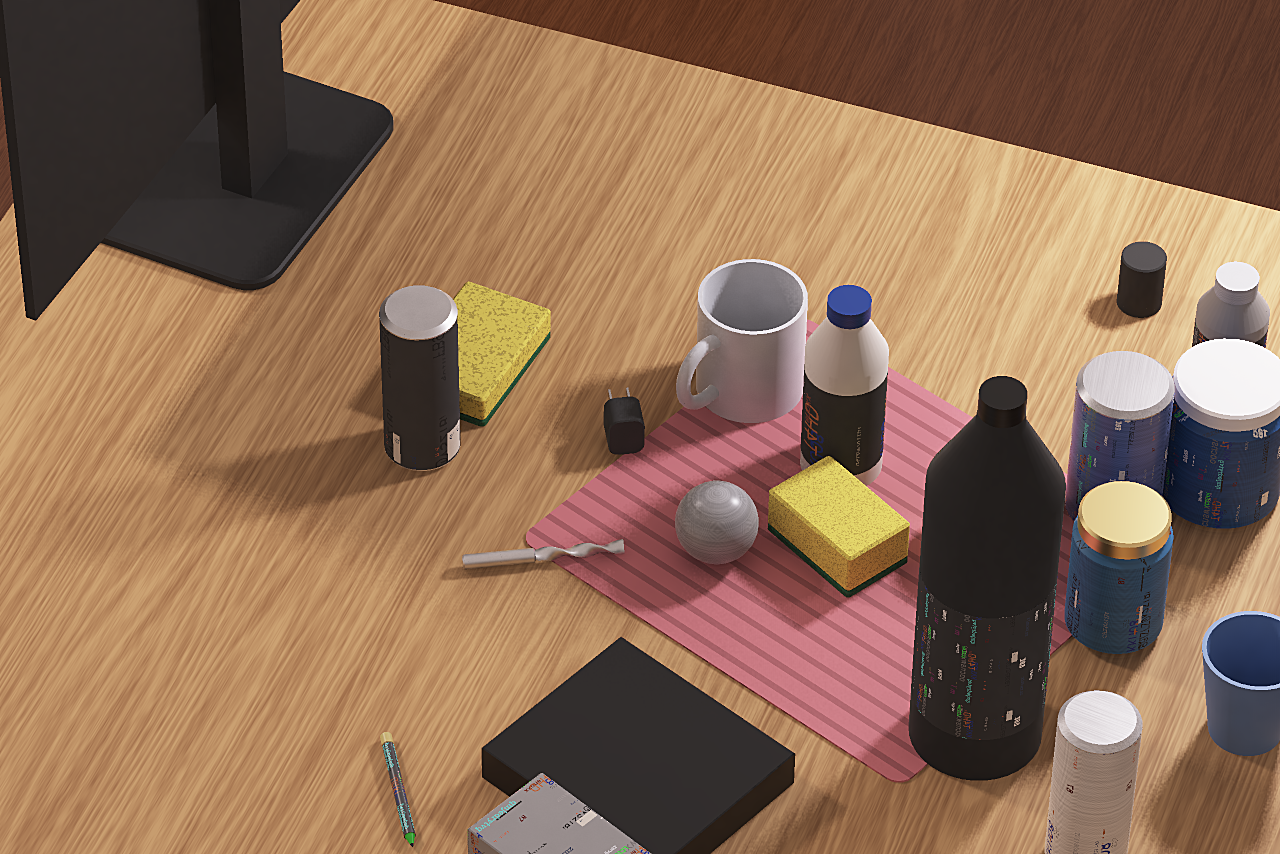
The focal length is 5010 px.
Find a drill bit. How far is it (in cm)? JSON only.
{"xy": [537, 554], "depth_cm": 339.9}
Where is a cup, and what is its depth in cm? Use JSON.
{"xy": [1243, 682], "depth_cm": 330.7}
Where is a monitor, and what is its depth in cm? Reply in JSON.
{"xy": [170, 138], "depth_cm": 355.0}
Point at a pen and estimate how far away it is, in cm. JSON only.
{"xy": [398, 787], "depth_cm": 325.1}
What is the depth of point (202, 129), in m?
3.705
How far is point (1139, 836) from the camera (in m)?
3.236
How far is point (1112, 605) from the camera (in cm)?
330.8
